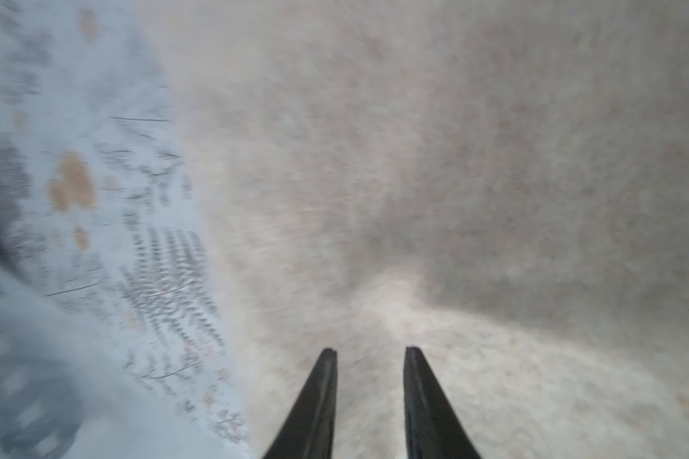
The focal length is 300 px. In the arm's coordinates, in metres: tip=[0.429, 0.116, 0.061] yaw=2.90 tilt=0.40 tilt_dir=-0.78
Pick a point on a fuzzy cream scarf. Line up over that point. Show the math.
Fuzzy cream scarf: at (499, 115)
Going straight down, the gripper lands at: (391, 320)
Gap right in the image ≈ 0.031 m
Gap up in the image ≈ 0.072 m
Image right, in the arm's axes = (cos(yaw), sin(yaw)) = (cos(2.90), sin(2.90)) = (-0.971, 0.239)
Image up, in the arm's axes = (-sin(yaw), cos(yaw)) = (-0.239, -0.971)
Move = gap right × image right + gap up × image up = 0.031 × (-0.971, 0.239) + 0.072 × (-0.239, -0.971) = (-0.047, -0.063) m
New position = tip + move = (0.429, 0.116) + (-0.047, -0.063) = (0.382, 0.053) m
Distance to move = √((-0.047)² + (-0.063)²) = 0.079 m
Lined up already (within 0.02 m)? 0.079 ≥ 0.02, so no
